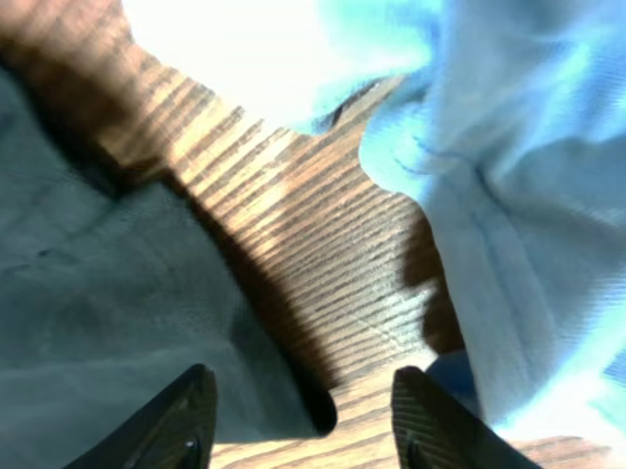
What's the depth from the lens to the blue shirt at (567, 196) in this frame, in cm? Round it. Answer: 8
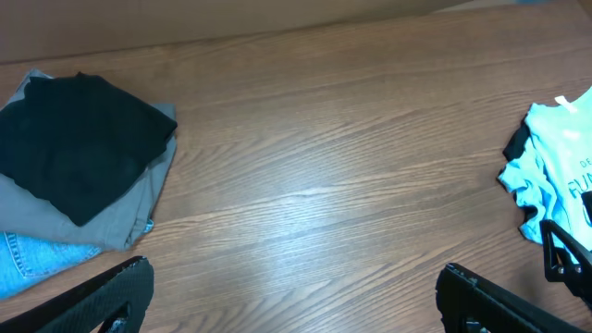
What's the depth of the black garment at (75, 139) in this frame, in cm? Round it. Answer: 42
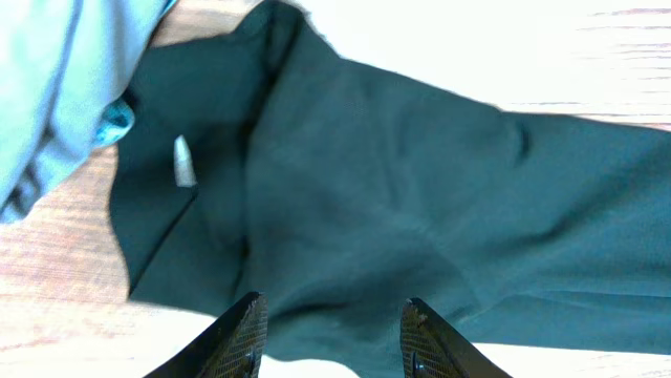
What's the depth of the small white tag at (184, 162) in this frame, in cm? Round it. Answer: 21
